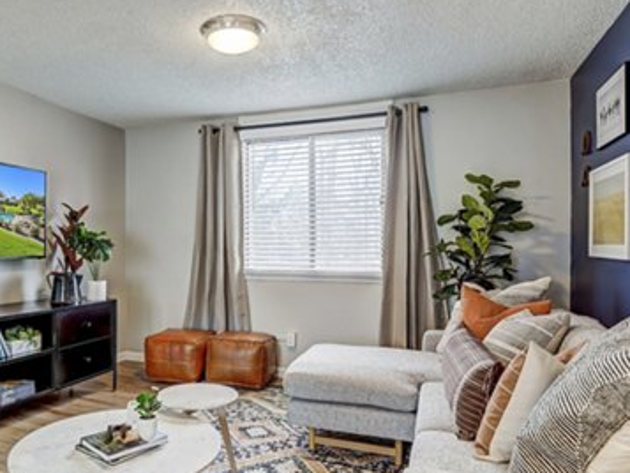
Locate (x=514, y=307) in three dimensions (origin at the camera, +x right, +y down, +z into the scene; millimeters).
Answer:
(1081, 407, 2944)

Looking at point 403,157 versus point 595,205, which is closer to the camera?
point 595,205

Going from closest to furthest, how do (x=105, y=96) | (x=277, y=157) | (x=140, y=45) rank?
(x=140, y=45) < (x=105, y=96) < (x=277, y=157)

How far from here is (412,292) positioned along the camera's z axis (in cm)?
409

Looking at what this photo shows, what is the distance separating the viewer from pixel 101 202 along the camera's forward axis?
15.0 ft

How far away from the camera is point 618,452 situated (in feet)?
4.12

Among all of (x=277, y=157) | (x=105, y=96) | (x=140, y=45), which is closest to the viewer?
(x=140, y=45)

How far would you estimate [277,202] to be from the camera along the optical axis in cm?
457

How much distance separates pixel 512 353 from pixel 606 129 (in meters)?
1.52

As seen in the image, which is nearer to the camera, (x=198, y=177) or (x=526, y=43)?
(x=526, y=43)

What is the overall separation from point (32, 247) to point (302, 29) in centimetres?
257

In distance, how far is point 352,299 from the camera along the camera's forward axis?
4.35m

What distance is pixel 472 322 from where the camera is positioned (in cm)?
289

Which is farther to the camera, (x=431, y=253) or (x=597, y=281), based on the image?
(x=431, y=253)

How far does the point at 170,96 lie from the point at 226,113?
0.71m

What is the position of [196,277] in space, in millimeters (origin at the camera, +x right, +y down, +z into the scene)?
(-1145, 398, 4531)

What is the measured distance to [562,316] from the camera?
2444mm

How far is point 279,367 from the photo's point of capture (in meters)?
4.47

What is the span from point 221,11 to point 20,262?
2.54 meters

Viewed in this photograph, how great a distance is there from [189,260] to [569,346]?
3.38 metres

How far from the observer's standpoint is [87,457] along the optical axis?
67.6 inches

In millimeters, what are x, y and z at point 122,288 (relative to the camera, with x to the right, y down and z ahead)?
(-2029, 546, 4842)

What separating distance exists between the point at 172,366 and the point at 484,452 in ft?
9.56
